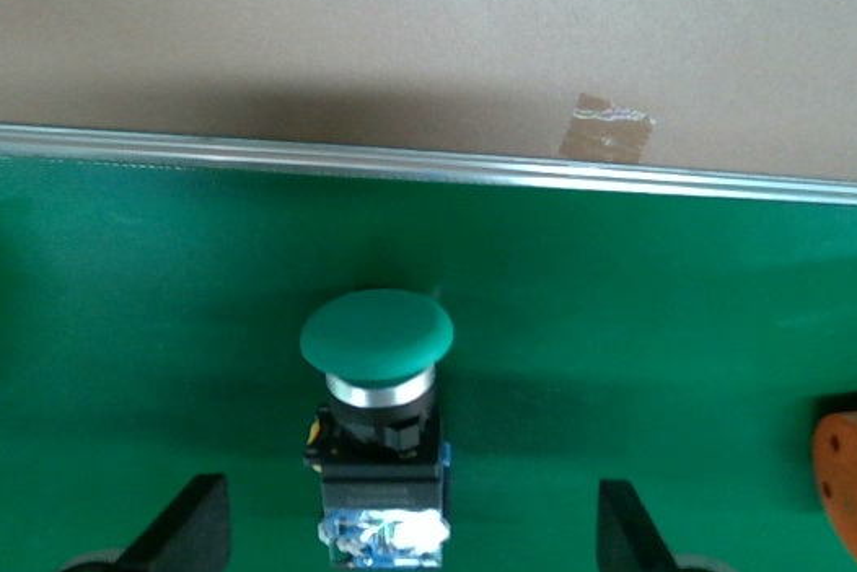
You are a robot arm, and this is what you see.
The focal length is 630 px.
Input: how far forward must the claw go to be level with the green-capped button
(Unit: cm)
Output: 0.6 cm
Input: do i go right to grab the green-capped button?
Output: no
